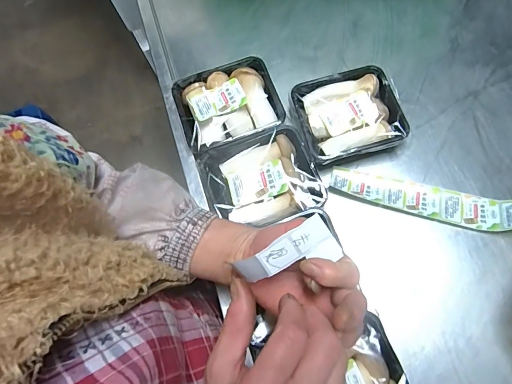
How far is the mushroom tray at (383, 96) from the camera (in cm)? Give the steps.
Edge pixels: (295, 123), (397, 93)
Real size ≈ 17.0 cm
Size in pixels = √((397 − 295)² + (123 − 93)²) = 106 px
Focal length ≈ 370 px
Distance = focal length × real size / size in pixels = 370 × 17.0 / 106 = 59.3 cm
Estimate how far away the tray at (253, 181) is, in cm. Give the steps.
Edge pixels: (208, 202), (314, 166)
Real size ≈ 16.2 cm
Size in pixels = √((314 − 208)² + (202 − 166)²) = 112 px
Distance = focal length × real size / size in pixels = 370 × 16.2 / 112 = 53.5 cm
